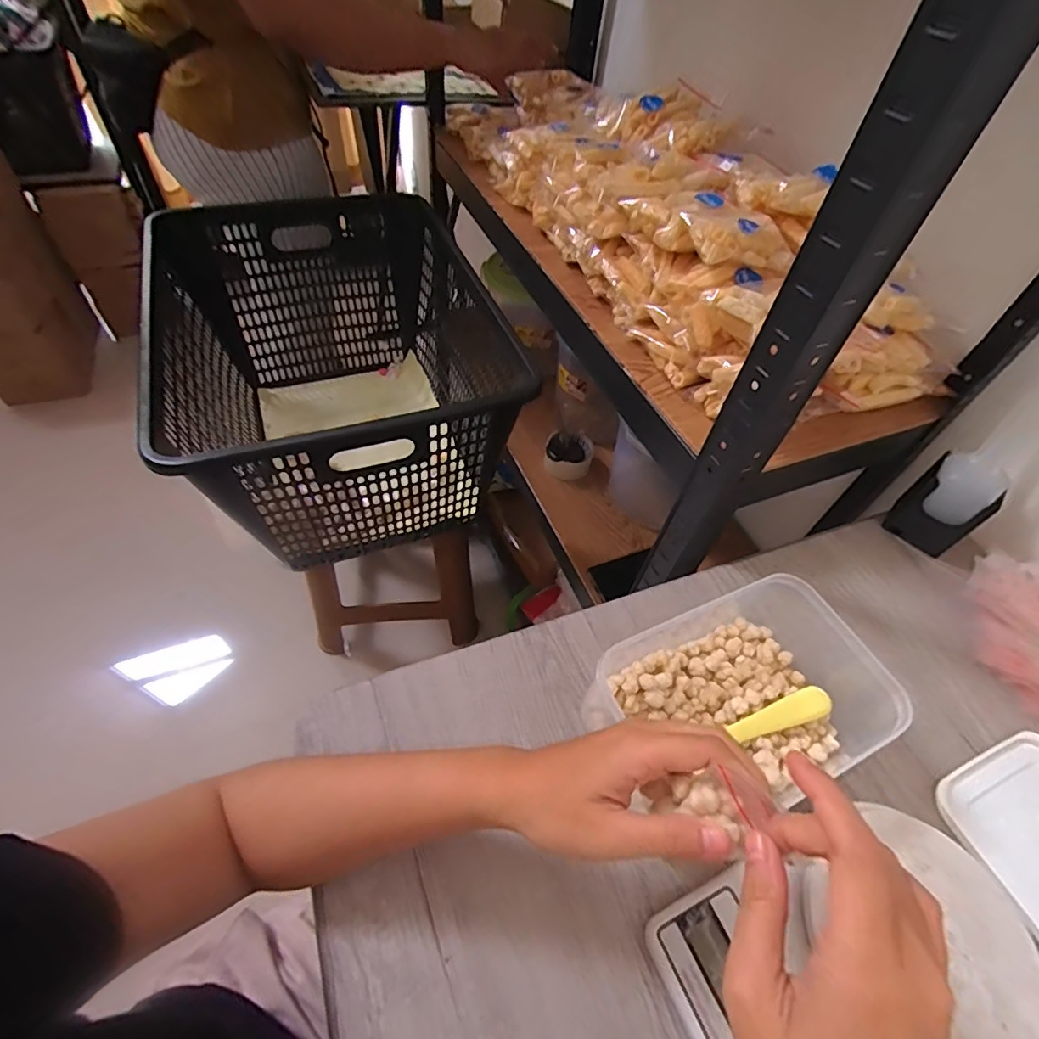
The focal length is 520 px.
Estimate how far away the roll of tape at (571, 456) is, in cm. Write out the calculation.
Edges: (566, 431), (566, 482)
Physical span ≈ 9.0 cm
Span in the image = 482 − 431 = 51 px
Distance from the camera = focal length × physical span / span in the image = 520 × 9.0 / 51 = 91.8 cm
